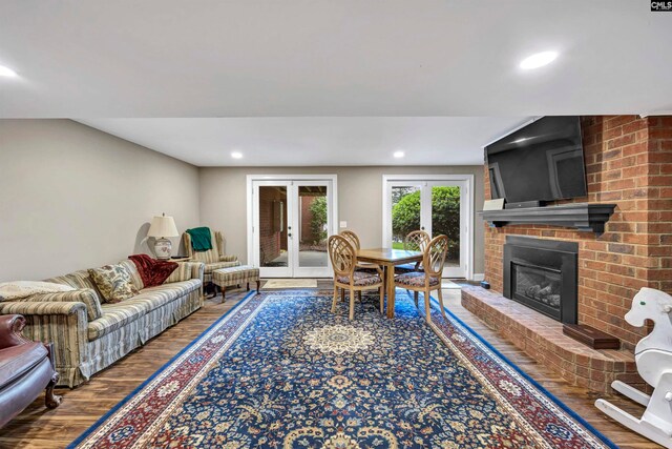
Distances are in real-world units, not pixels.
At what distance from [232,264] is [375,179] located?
3.04 meters

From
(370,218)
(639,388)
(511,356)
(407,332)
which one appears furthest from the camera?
(370,218)

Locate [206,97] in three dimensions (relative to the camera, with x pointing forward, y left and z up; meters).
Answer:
(1.84, 0.89, 0.87)

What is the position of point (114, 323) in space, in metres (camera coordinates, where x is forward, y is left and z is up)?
(2.18, 1.80, -0.80)

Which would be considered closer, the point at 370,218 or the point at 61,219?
the point at 61,219

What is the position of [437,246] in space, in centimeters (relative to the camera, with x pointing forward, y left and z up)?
(323, -122, -27)

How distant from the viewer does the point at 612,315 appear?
2.05 metres

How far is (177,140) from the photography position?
3.44m

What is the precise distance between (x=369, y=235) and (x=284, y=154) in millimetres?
2254

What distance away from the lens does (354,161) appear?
15.7 ft

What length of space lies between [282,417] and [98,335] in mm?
1572

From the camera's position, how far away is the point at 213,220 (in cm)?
534

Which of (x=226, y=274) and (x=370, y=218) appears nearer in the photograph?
(x=226, y=274)

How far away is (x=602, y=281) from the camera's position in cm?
215

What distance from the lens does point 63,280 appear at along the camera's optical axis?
2.41m

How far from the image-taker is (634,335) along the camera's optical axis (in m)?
1.91

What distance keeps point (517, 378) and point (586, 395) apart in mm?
393

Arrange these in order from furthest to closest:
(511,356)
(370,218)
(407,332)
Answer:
(370,218), (407,332), (511,356)

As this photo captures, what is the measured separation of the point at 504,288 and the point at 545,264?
67 centimetres

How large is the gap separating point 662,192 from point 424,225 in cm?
339

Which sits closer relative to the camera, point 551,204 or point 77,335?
point 77,335

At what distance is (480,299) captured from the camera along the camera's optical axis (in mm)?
3201

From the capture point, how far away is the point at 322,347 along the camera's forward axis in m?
2.50
